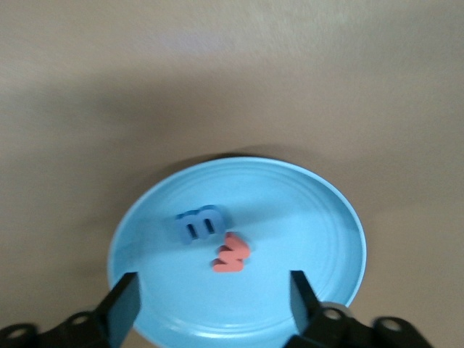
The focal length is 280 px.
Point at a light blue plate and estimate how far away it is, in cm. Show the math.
Location: (297, 222)
Endpoints: (110, 252), (365, 252)
Span in pixels = 365 - 110 = 255 px
Real span: about 19.0 cm
Distance from the camera = focal length * real span / span in pixels = 280 * 19.0 / 255 = 20.9 cm
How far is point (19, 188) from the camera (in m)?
0.206
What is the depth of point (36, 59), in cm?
17.3
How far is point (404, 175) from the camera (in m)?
0.218
